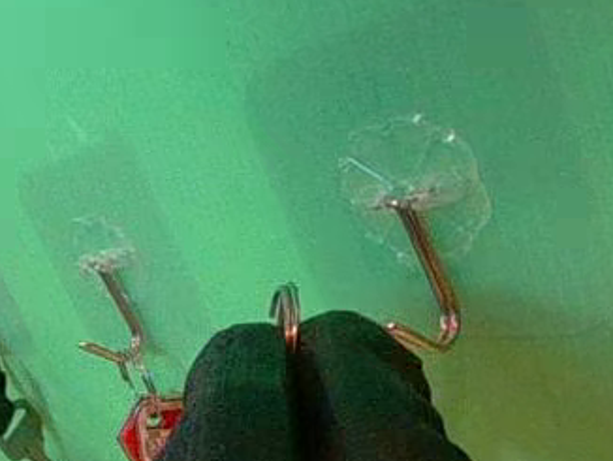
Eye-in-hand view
How much distance separates the camera from the surface at (0, 399)? Use inches. Answer: 9.2 inches
Which one is deeper in the image, the surface at (322, 271) or the surface at (497, 15)? Answer: The surface at (322, 271)
The surface at (412, 367) or the surface at (363, 121): which one is farther away from the camera? Answer: The surface at (363, 121)
Quick one: depth of the surface at (23, 266)? Use inches. Answer: 8.2 inches
Compute the depth of the surface at (566, 397) in camera coordinates. Use inches. Answer: 4.7 inches
how far is the surface at (23, 266) from the surface at (497, 15) in real life
Use inches. Answer: 6.1 inches
